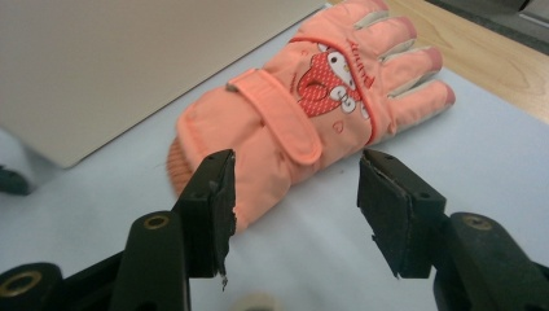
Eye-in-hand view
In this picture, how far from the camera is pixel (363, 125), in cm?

Depth: 17 centimetres.

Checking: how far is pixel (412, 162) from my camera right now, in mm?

191 millimetres or so.

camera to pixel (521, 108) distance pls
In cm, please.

The depth is 23 centimetres.

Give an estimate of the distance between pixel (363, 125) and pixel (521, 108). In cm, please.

Just about 16 centimetres.

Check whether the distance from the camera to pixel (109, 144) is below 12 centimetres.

no

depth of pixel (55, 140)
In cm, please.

The depth is 19 centimetres.

